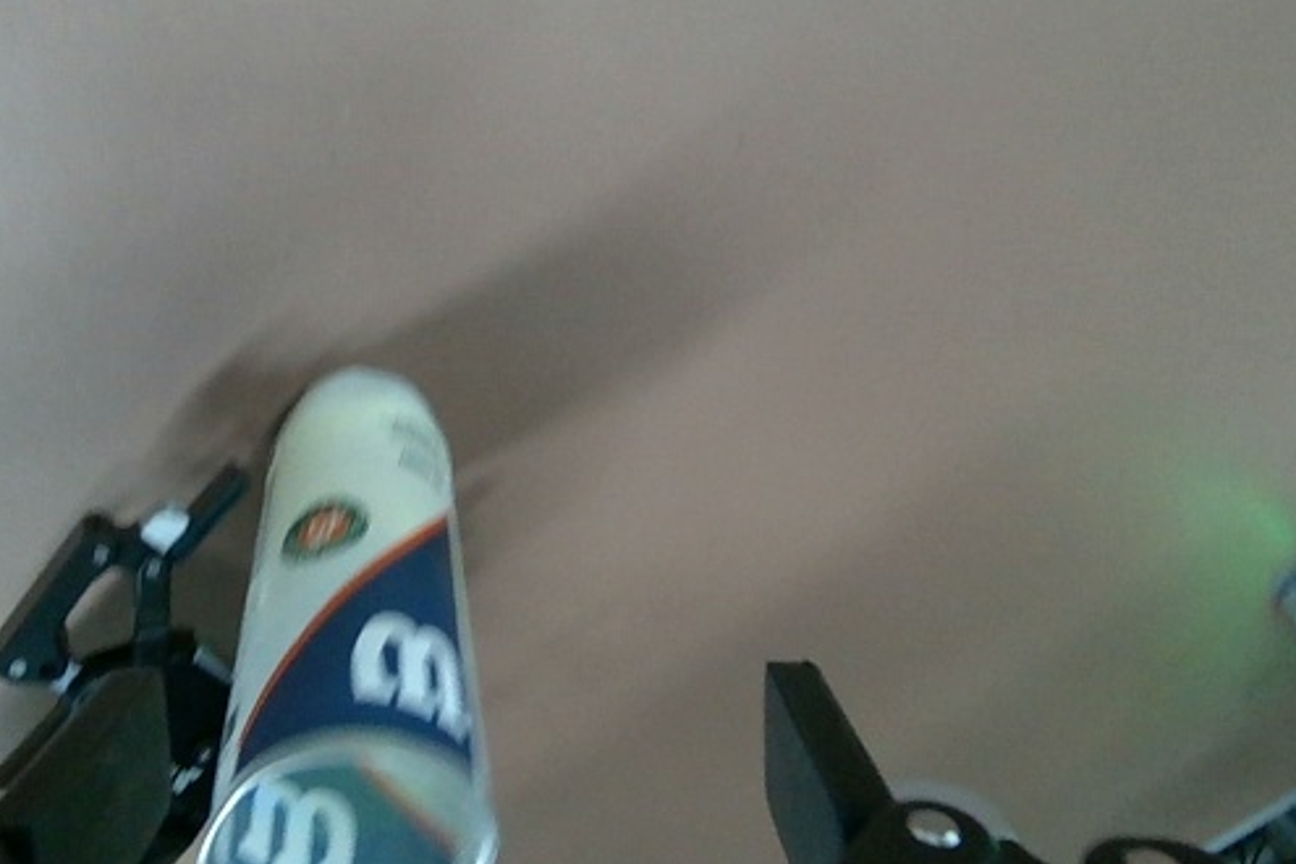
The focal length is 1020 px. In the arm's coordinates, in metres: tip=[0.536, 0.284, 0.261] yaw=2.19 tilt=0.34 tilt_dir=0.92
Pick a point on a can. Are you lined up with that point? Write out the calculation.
Can: at (352, 826)
Going straight down, the gripper lands at: (428, 181)
Gap right in the image ≈ -0.035 m
Gap up in the image ≈ -0.142 m
Image right, in the arm's axes = (cos(yaw), sin(yaw)) = (cos(2.19), sin(2.19)) = (-0.580, 0.814)
Image up, in the arm's axes = (-sin(yaw), cos(yaw)) = (-0.814, -0.580)
Move = gap right * image right + gap up * image up = -0.035 * (-0.580, 0.814) + (-0.142) * (-0.814, -0.580) = (0.136, 0.054) m
New position = tip + move = (0.536, 0.284) + (0.136, 0.054) = (0.672, 0.338) m
Length of the move = sqrt(0.136^2 + 0.054^2) = 0.146 m
Lined up (within 0.02 m)? 0.146 >= 0.02, so no
